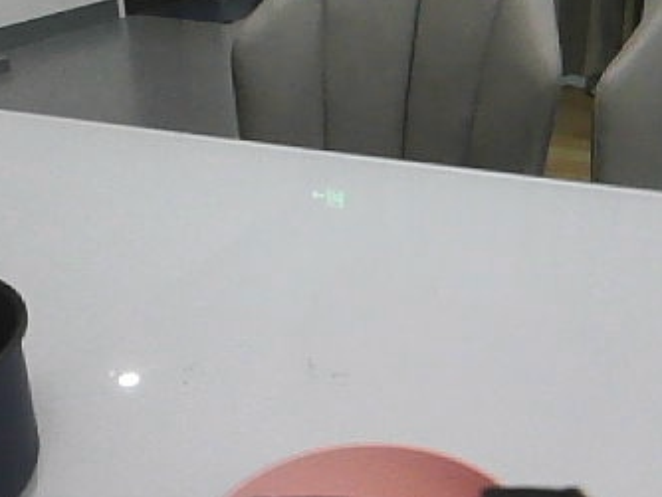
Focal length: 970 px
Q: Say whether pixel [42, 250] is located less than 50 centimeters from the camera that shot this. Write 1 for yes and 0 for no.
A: 0
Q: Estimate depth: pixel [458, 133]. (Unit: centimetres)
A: Around 140.3 centimeters.
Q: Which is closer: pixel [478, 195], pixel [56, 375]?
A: Pixel [56, 375].
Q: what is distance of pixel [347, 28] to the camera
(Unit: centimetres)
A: Around 145.0 centimeters.
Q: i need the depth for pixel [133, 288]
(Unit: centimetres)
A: Around 71.2 centimeters.
